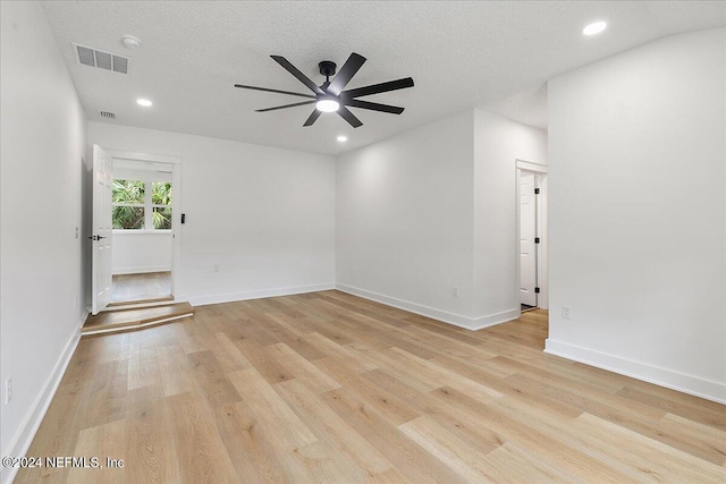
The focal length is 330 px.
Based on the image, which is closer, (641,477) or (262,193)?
(641,477)

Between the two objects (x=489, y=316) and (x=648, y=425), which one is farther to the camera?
(x=489, y=316)

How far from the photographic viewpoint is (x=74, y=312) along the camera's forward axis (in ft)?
11.3

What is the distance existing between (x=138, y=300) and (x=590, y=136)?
5.99m

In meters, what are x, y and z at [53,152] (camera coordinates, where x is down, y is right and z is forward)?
(-0.69, -2.37, 2.54)

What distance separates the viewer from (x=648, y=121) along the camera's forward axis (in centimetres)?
264

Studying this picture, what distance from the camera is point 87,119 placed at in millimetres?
4391

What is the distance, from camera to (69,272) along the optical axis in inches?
125

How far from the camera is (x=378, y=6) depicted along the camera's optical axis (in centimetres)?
218

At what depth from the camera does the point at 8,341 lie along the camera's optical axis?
1657 mm

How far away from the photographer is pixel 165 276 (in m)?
7.95

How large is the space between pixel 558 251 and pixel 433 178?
73.6 inches

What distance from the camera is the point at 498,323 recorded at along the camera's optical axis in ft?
13.9

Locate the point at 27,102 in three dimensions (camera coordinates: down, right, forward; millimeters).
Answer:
(-816, -1961, 1938)

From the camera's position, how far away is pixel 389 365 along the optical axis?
115 inches

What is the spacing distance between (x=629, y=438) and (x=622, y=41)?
112 inches

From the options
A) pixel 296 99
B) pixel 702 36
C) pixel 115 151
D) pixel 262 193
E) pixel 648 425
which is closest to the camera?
pixel 648 425

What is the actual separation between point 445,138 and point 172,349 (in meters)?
3.98

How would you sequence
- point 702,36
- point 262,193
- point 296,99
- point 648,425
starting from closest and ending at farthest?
point 648,425 < point 702,36 < point 296,99 < point 262,193

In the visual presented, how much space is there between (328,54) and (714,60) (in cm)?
282

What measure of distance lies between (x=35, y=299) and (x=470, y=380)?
10.1ft

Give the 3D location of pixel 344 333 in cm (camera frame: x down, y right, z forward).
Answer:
(106, -22, 382)

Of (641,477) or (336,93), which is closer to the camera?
(641,477)
